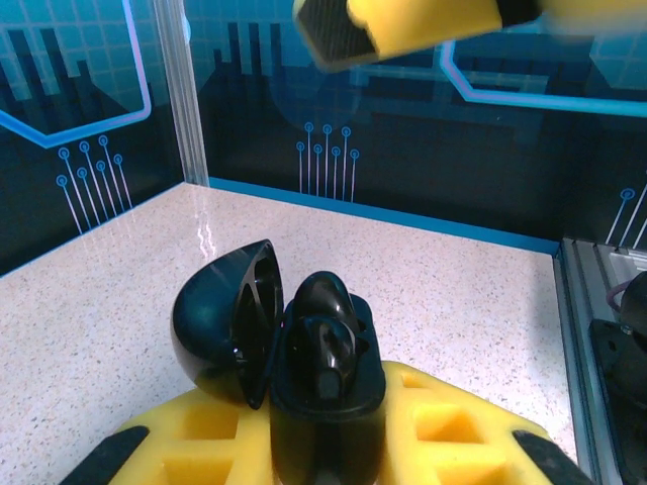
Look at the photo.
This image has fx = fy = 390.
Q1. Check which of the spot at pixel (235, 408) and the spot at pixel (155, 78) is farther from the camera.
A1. The spot at pixel (155, 78).

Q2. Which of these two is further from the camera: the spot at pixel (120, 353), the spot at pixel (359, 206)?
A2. The spot at pixel (359, 206).

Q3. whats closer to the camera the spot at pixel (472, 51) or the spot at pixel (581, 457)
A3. The spot at pixel (581, 457).

